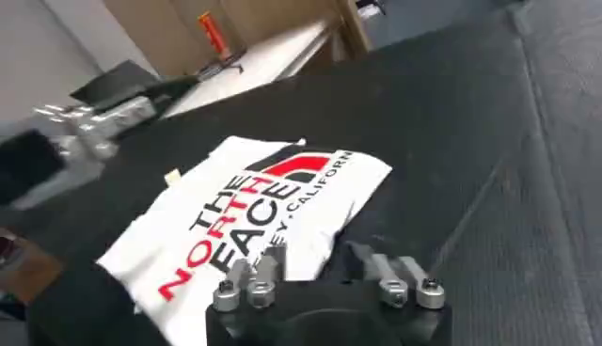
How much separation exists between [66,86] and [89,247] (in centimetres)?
312.0

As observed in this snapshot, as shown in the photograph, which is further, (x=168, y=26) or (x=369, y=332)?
(x=168, y=26)

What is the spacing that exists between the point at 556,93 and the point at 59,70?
3625 millimetres

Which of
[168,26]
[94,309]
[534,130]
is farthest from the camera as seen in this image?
[168,26]

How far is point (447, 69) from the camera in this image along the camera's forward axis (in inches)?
15.31

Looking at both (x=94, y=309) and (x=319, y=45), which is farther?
(x=319, y=45)

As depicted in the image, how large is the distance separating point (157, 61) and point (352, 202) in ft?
7.416

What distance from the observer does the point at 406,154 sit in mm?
297

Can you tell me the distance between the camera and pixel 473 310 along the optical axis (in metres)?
0.166

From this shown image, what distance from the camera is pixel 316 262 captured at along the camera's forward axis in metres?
0.227

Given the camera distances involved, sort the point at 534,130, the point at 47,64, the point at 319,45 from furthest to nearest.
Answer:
the point at 47,64 → the point at 319,45 → the point at 534,130

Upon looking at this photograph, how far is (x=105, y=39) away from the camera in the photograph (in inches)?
120.90

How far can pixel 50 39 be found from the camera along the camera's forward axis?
2728mm

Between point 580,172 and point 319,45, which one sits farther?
point 319,45

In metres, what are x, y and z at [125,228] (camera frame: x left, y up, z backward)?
(0.281, -0.083, -0.480)

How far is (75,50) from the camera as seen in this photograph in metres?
2.876

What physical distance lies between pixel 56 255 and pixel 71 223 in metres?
0.123

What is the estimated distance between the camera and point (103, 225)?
0.541 meters

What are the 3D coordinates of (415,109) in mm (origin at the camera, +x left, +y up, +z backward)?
(-129, 77, -353)

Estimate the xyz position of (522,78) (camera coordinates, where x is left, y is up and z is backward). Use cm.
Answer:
(-21.9, 9.8, -30.2)

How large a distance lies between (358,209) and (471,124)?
5.35 inches

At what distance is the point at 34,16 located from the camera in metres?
2.646

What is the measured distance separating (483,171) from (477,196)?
2.6 cm
